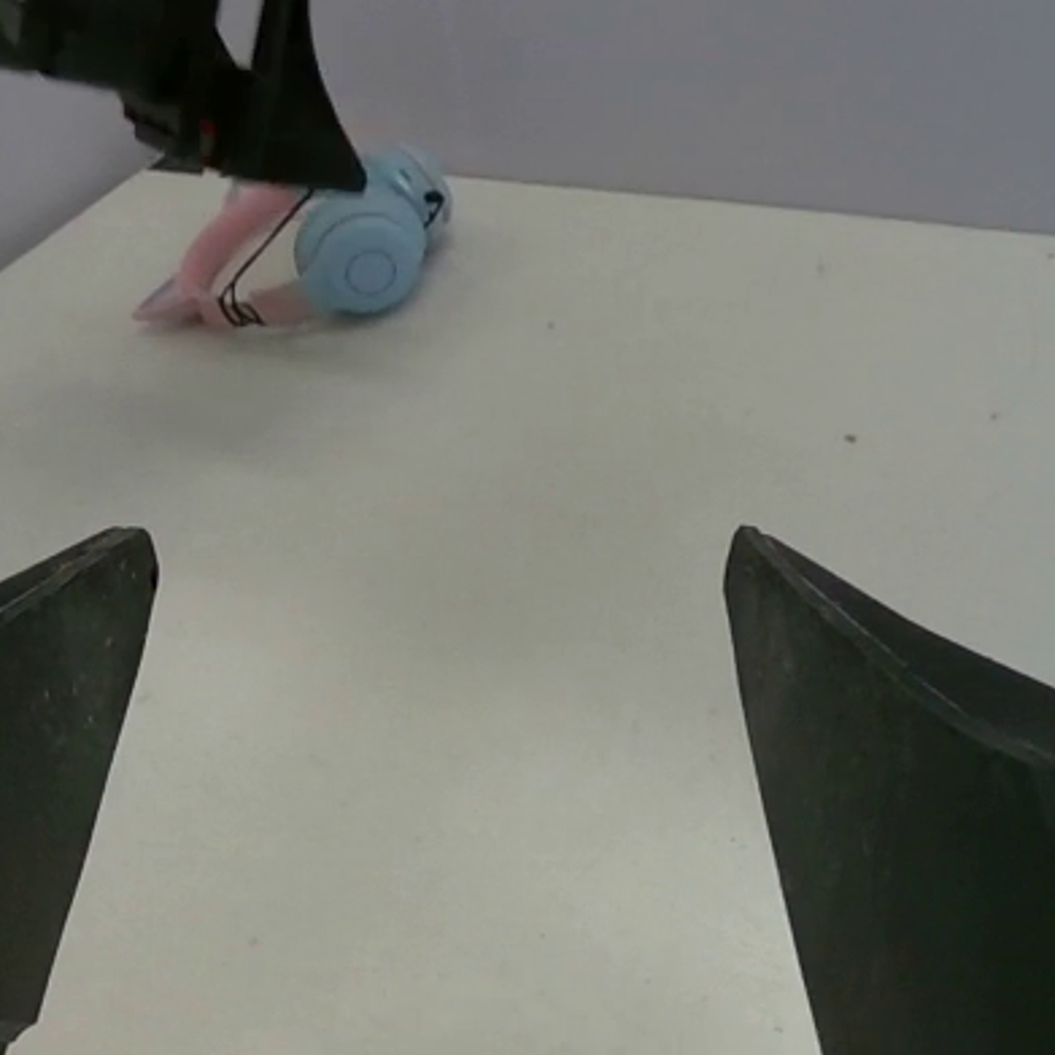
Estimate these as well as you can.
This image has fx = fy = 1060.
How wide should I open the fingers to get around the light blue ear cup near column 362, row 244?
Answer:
79 mm.
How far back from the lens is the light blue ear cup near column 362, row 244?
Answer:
685 mm.
